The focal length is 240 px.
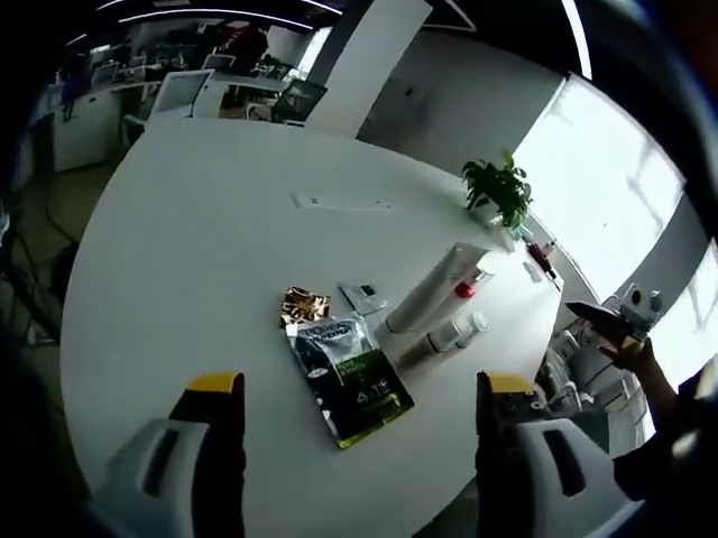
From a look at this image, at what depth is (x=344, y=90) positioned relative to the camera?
2159 millimetres

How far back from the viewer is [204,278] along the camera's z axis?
0.264 m

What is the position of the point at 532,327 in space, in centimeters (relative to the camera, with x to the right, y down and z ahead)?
(52.1, 18.2, 57.6)

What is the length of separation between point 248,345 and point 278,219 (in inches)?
9.68

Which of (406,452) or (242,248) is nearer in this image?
(406,452)

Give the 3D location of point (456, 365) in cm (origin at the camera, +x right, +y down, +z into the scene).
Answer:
(15.6, 16.3, 35.1)

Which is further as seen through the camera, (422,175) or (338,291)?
(422,175)

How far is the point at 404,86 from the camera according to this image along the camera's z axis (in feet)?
8.832

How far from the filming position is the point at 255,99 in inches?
83.21

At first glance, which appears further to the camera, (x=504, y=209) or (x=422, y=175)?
(x=422, y=175)

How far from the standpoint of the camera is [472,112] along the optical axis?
2.110m

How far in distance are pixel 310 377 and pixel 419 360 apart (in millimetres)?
129

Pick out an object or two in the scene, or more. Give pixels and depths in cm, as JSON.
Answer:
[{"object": "red-capped bottle", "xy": [466, 289], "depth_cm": 27.2}, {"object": "white round table", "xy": [213, 235], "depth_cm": 31.4}, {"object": "long white tube", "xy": [432, 289], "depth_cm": 24.8}, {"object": "potted plant", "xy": [499, 191], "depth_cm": 86.0}, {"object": "small grey packet", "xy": [361, 297], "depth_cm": 36.3}, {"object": "green sachet", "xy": [348, 376], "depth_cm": 26.4}]

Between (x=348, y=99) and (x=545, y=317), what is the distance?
111.78 inches

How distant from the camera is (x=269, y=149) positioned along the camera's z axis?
58.9 centimetres

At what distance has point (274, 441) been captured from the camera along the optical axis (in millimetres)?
179

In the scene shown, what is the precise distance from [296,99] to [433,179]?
4.840 feet

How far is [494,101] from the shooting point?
6.164 ft
